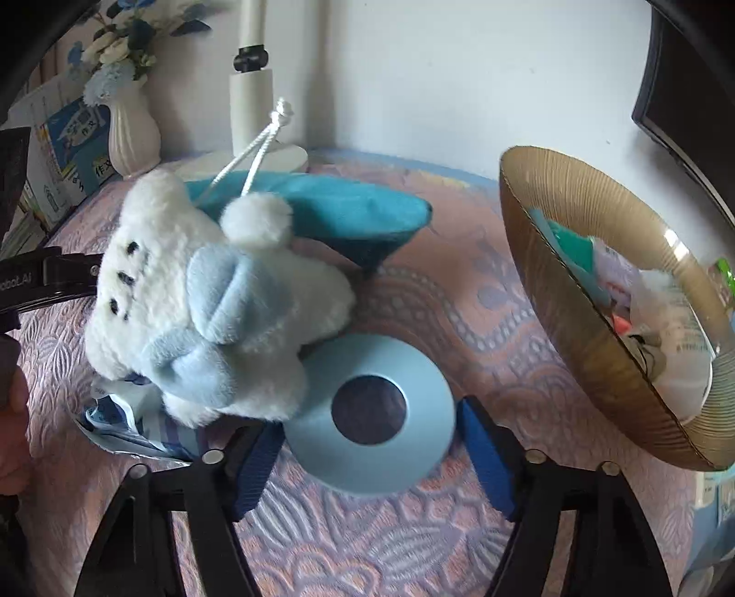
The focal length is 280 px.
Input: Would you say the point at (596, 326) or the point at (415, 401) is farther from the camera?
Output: the point at (415, 401)
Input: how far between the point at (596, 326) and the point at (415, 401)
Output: around 2.9 inches
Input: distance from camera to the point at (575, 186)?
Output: around 7.2 inches
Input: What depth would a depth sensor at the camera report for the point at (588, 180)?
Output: around 7.0 inches
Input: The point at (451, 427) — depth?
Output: around 4.0 inches
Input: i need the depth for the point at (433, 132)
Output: around 10.6 inches
